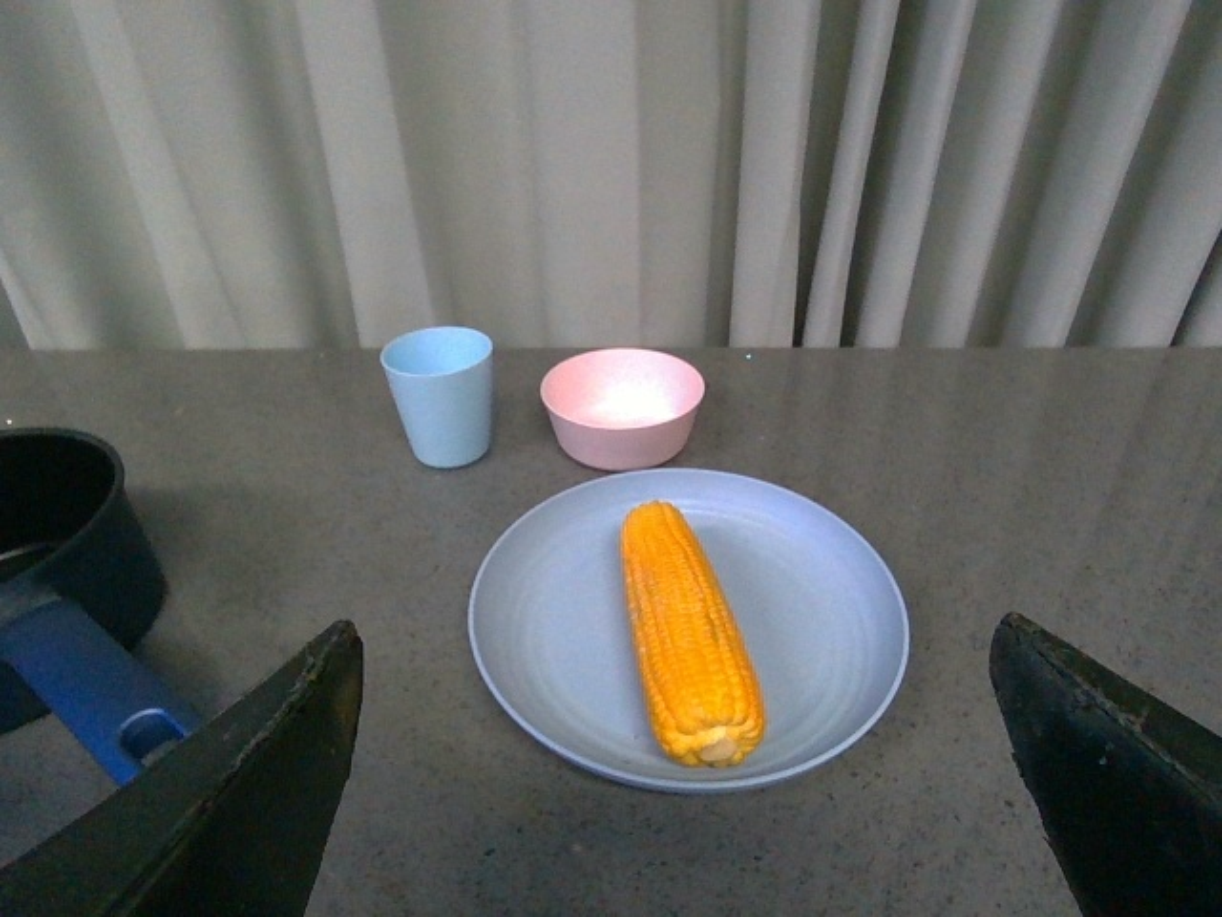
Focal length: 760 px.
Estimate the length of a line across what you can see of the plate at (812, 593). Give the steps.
True size ≈ 21.4 cm
Opposite edges: (470, 630), (907, 630)
Size in pixels = 907 - 470 = 437 px
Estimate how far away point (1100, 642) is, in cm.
40.2
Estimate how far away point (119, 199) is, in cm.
66.8
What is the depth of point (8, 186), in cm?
64.1
